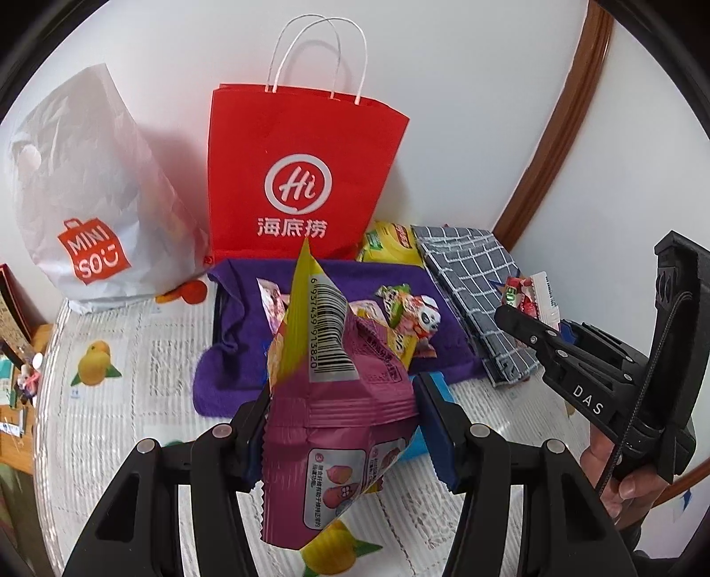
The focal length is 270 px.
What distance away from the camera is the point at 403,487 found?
0.811 feet

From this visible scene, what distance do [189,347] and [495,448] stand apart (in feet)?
1.092

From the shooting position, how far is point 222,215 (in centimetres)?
31.0

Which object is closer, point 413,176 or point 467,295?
point 467,295

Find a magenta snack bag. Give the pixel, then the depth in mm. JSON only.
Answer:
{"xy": [337, 399], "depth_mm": 80}

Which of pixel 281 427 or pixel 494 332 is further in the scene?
pixel 494 332

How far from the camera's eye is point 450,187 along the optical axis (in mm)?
523

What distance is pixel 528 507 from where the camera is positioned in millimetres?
50

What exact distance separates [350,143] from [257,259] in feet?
0.676

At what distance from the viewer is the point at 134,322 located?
28.5cm

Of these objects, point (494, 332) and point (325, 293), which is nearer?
point (325, 293)

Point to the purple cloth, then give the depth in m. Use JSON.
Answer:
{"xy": [239, 310], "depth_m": 0.334}

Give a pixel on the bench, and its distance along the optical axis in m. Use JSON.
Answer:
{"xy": [132, 355], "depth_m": 0.257}

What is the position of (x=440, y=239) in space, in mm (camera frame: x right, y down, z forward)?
(182, -138, 518)

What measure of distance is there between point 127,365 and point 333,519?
319mm

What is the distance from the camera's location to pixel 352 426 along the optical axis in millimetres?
78

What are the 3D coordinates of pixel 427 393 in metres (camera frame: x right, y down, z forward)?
(0.029, 0.032, 0.096)

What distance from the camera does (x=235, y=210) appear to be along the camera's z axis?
0.312 m

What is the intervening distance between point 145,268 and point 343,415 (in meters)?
0.330

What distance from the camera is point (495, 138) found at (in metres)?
0.441
